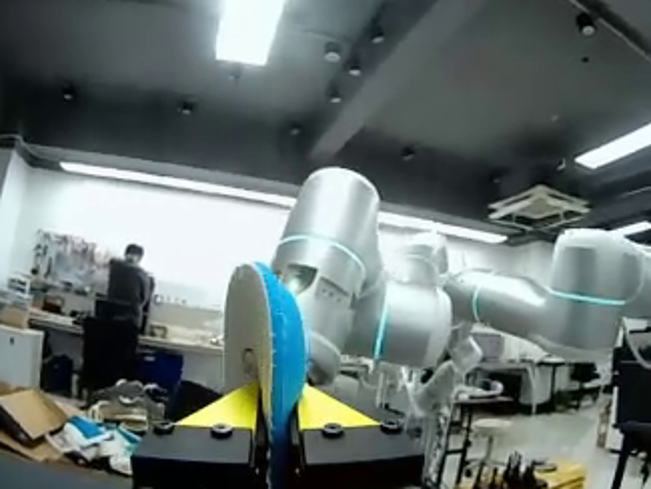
(1) Need to know the nearer one: pixel (27, 175) or the insole at (275, 361). Tell me briefly.
Solution: The insole at (275, 361), it seems.
(2) does pixel (541, 117) sit closer to the lens than pixel (299, 365) does
Solution: no
(3) I need to know which of pixel (241, 91) and pixel (71, 7) is farther from the camera. Tell me briefly.
Solution: Looks like pixel (241, 91).
(4) From this vantage point, how far off is pixel (577, 213)? Tell me briefly.
Solution: That's 16.2 ft.
(5) At what distance from the camera does pixel (481, 173) appear? Tell me briefly.
Solution: Estimated at 18.3 ft.
(6) Any idea how far pixel (541, 117) is from the insole at (275, 361)? Tell me briefly.
Solution: 15.7 ft or so.
